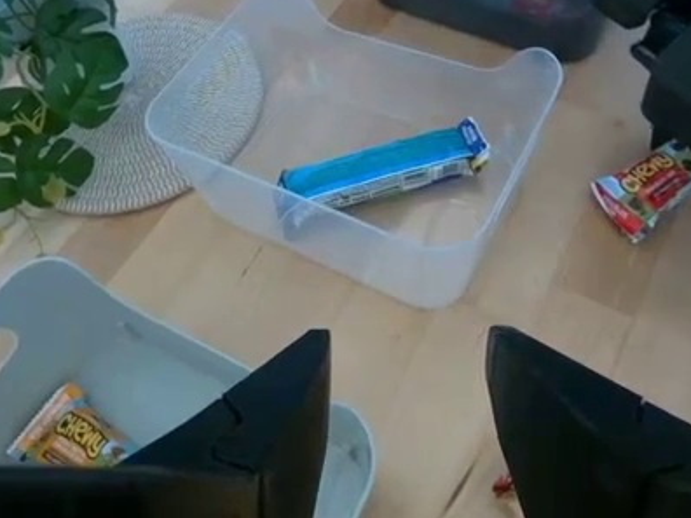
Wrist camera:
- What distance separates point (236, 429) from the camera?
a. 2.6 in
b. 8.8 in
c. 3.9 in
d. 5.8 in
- a
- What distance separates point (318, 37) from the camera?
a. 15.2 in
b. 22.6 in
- a
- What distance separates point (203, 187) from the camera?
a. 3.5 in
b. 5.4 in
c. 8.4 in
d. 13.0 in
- d
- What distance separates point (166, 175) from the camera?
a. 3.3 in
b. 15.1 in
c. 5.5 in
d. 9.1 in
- b
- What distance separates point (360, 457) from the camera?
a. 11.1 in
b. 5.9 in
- a
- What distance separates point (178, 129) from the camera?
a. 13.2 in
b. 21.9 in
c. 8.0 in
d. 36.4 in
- a
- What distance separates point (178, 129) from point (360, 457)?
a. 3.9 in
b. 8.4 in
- b
